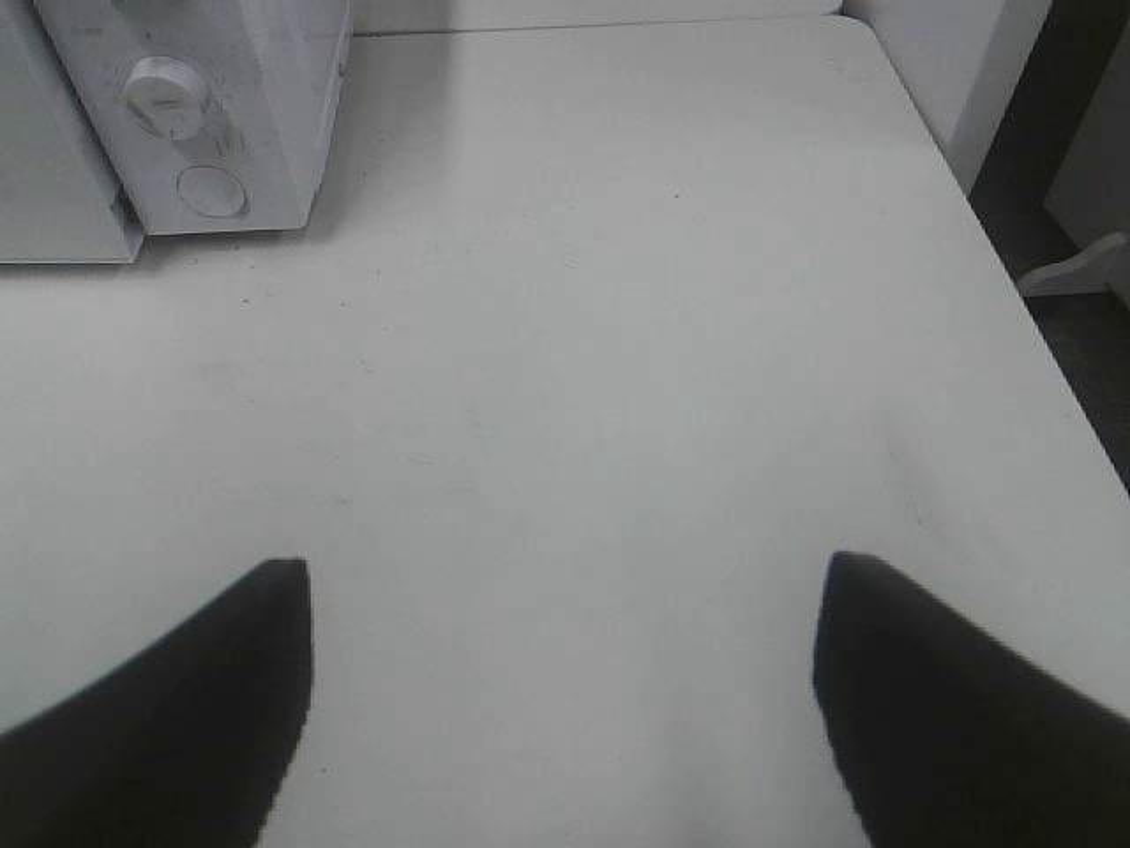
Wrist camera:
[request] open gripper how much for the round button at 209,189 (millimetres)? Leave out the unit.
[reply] 35
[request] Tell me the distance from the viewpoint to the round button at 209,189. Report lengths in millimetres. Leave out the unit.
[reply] 489
